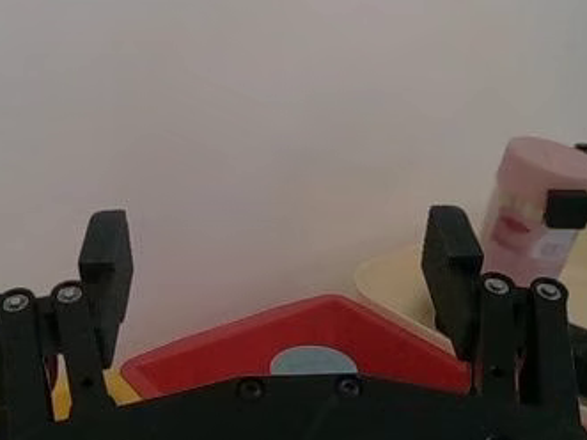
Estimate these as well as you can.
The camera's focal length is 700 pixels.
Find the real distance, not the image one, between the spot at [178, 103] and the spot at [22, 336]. About 35.4 cm
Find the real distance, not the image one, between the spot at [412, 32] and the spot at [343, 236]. About 18.8 cm
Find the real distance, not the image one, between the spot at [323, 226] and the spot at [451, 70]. About 19.6 cm
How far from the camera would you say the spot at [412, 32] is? About 60.3 cm
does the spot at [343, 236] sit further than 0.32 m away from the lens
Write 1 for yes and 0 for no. 1
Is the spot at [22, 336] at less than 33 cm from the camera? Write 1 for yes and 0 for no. 1
